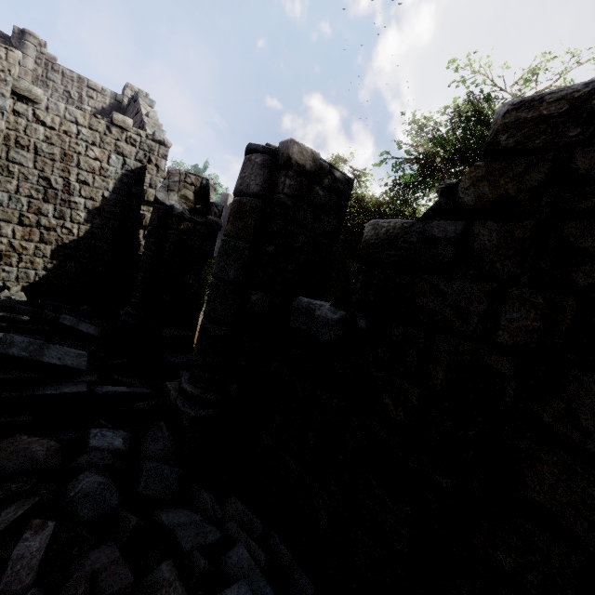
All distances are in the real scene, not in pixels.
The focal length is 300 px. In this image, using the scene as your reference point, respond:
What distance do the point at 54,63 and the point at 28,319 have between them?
57.7 feet

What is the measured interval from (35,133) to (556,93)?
1341cm

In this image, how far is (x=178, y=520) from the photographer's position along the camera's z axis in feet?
9.76

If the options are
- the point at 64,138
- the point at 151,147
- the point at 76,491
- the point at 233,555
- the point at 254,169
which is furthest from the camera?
the point at 151,147

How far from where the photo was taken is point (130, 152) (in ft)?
37.2

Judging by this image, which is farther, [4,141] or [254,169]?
[4,141]

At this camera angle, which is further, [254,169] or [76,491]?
[254,169]

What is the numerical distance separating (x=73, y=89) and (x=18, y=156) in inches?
431

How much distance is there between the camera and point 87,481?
3070 millimetres

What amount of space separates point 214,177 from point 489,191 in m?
40.4

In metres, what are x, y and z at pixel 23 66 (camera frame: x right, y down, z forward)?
(-13.93, -11.75, 15.13)

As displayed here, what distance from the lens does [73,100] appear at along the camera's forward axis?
17.0 metres

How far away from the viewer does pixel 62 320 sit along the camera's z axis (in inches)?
281

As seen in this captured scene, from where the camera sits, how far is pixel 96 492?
10.0 feet

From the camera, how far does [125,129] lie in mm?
11039

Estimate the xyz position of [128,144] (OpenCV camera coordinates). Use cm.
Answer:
(-638, -578, 1125)

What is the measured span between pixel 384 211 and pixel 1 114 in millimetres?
11596

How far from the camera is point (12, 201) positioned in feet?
31.8

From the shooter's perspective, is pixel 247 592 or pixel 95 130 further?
pixel 95 130

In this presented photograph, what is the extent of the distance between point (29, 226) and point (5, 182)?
4.61 feet

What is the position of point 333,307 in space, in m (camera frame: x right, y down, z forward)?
(0.39, 0.11, 3.28)

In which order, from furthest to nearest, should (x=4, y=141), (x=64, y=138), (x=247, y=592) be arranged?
(x=64, y=138)
(x=4, y=141)
(x=247, y=592)

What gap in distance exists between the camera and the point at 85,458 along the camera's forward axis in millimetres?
3508
